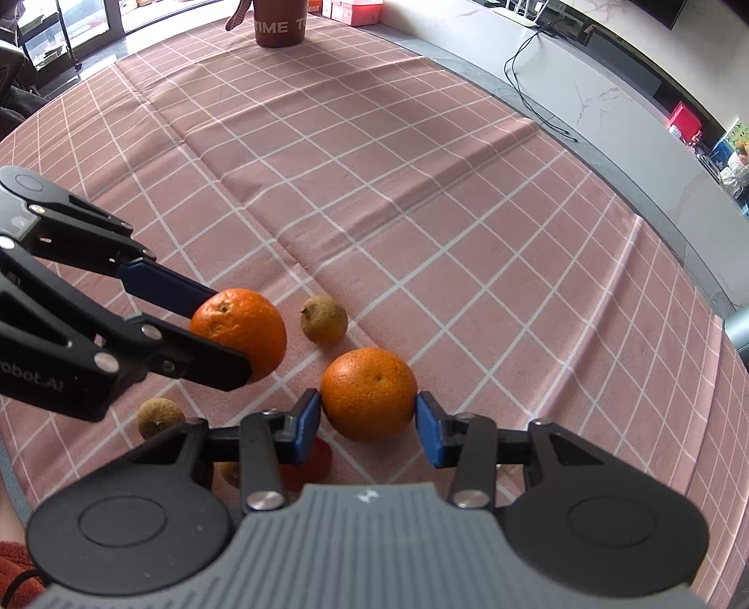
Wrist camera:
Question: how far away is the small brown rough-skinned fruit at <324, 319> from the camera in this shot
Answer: 0.179 metres

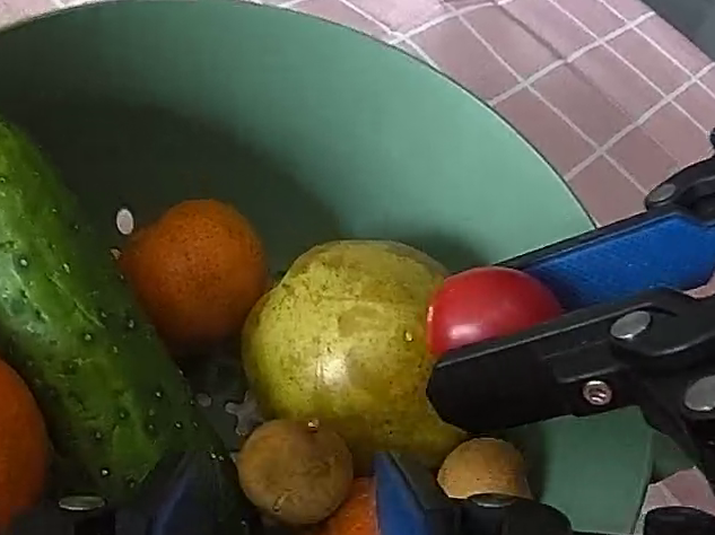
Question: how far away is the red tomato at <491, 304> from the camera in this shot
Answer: 0.165 metres

